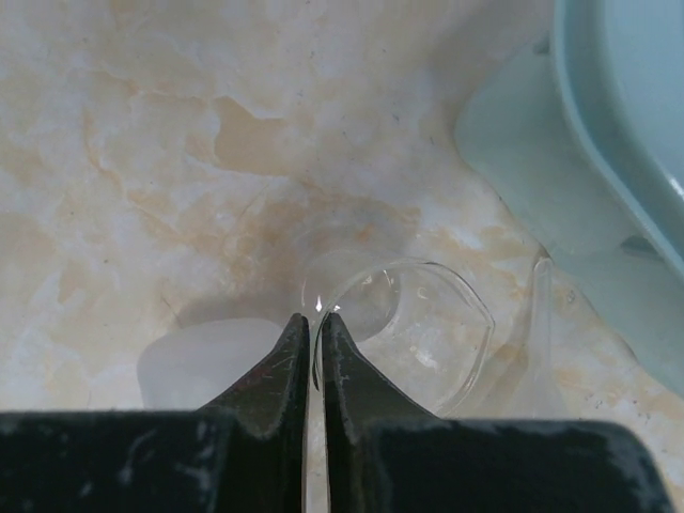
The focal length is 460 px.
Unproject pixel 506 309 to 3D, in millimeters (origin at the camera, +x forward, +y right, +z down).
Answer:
(220, 77, 25)

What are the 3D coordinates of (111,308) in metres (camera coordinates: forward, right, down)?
(0.203, -0.103, 0.023)

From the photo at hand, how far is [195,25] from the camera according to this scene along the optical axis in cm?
19.0

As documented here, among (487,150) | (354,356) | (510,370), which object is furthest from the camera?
(510,370)

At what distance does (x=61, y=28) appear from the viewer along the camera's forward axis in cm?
18.6

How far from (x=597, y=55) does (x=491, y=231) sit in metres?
0.16

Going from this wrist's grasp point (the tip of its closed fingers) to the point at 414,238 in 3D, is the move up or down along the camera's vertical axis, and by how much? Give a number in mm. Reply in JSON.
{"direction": "up", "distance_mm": 29}

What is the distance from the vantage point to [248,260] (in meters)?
0.21

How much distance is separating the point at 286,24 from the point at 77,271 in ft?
0.46

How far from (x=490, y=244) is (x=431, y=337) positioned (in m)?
0.05

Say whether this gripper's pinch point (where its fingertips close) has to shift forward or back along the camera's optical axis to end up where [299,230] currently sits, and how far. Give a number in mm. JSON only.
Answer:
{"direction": "forward", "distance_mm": 57}

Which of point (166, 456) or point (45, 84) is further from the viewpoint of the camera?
point (45, 84)

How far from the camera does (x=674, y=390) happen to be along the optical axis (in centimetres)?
21.7

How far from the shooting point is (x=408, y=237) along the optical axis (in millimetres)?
211

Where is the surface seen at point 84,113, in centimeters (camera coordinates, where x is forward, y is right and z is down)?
(19.1, -10.8, -6.0)

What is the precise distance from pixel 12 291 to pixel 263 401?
0.18 metres

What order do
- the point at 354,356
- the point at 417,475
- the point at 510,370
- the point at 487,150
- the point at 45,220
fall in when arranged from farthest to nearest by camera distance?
the point at 510,370
the point at 45,220
the point at 487,150
the point at 354,356
the point at 417,475

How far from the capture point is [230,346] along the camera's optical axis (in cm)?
20.3

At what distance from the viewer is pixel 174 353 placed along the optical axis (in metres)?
0.21

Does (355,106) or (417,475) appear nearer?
(417,475)

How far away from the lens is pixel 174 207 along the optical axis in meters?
0.20

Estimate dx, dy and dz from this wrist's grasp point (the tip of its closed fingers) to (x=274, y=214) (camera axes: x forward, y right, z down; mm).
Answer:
(55, -23, -40)

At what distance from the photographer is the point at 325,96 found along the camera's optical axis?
19.9cm

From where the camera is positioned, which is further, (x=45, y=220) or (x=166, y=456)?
(x=45, y=220)

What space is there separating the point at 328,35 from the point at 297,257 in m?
0.10

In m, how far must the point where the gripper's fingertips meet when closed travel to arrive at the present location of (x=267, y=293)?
0.07
